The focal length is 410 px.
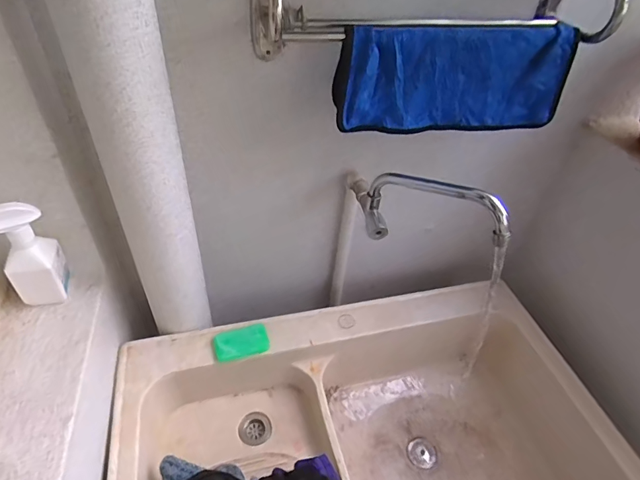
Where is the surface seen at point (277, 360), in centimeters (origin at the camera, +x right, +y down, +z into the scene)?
(-9.5, 26.8, 91.3)

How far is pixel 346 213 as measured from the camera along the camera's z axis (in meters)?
0.853

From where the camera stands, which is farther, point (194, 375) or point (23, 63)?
point (194, 375)

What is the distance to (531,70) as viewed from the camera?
0.603 meters

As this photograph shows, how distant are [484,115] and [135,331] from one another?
79.9 cm

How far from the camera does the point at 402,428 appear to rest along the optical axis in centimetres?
91.7

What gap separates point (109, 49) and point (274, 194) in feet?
1.342

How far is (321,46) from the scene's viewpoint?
1.939 feet

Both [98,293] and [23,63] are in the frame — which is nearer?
[23,63]

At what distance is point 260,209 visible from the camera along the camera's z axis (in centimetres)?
83.5

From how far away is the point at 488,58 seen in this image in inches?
22.55

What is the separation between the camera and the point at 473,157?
87.3 cm

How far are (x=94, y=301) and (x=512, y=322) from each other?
2.711 feet

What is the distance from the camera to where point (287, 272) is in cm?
96.8

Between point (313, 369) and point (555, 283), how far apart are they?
638 mm

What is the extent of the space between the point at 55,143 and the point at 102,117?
11.4 centimetres

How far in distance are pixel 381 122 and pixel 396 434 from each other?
67.2 cm

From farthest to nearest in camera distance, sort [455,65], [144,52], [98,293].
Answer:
[98,293] → [455,65] → [144,52]

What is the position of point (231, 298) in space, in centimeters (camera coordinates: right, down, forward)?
(-20.8, 13.7, 96.2)

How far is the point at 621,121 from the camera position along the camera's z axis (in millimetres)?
790

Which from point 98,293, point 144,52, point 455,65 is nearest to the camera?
point 144,52

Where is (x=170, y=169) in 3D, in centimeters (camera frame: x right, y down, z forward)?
(-21.0, -9.9, 57.9)
